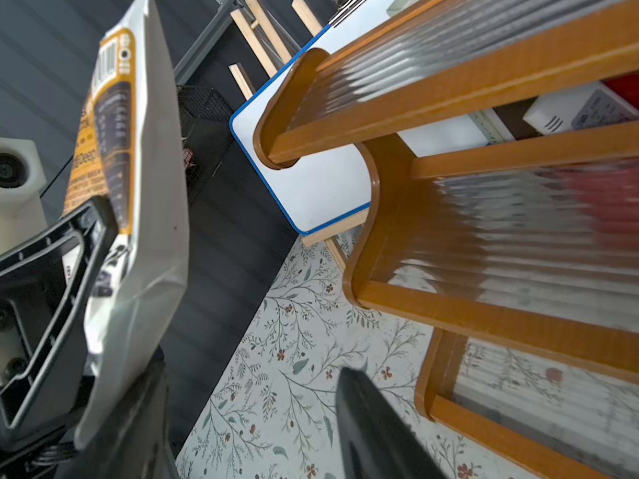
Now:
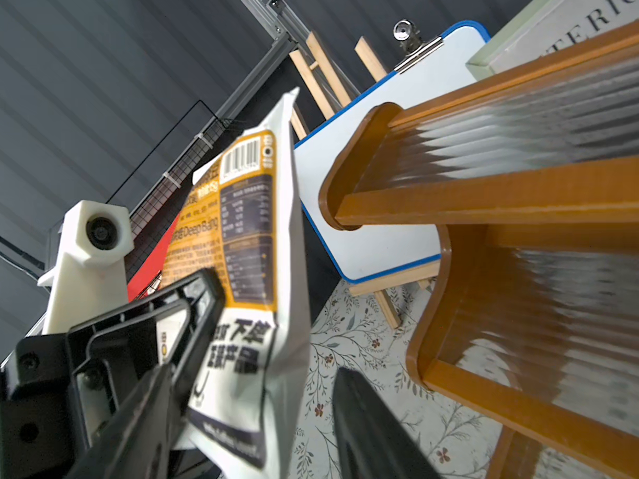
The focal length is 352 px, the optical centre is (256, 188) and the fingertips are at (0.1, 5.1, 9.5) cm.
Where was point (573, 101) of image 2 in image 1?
[469, 18]
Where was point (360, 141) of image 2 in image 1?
[289, 85]
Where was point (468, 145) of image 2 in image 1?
[379, 72]
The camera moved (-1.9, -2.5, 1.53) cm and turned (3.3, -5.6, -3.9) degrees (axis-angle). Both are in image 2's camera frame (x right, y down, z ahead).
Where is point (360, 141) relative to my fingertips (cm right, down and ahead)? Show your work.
In image 1: (289, 85)
Lens distortion: small, but non-square pixels can throw off triangulation
Depth by eye: about 26.7 cm
Right of the camera: about 7.9 cm
Down from the camera: about -3.3 cm
From the fingertips = (right, down, depth) - fingertips = (7.9, -3.3, 26.7) - (0.1, 5.1, 9.5) = (7.8, -8.4, 17.2) cm
Would the fingertips close on that exact spot? no
